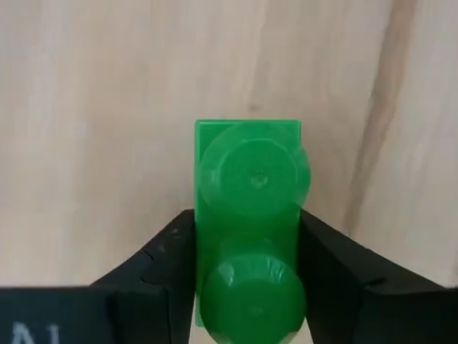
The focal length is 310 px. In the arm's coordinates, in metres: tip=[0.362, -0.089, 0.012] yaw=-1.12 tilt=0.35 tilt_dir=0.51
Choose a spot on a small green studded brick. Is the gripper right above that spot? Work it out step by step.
Small green studded brick: pixel (251, 243)
Going straight down, the gripper lands at: (241, 229)
Gap right in the image ≈ 0.001 m
Gap up in the image ≈ 0.000 m
Image right, in the arm's axes = (cos(yaw), sin(yaw)) = (cos(-1.12), sin(-1.12)) = (0.436, -0.900)
Image up, in the arm's axes = (-sin(yaw), cos(yaw)) = (0.900, 0.436)
Move = gap right × image right + gap up × image up = 0.001 × (0.436, -0.900) + 0.000 × (0.900, 0.436) = (0.000, -0.001) m
New position = tip + move = (0.362, -0.089) + (0.000, -0.001) = (0.362, -0.090) m
Distance to move = √(0.000² + (-0.001)²) = 0.001 m
Lined up (within 0.02 m)? 0.001 < 0.02, so yes
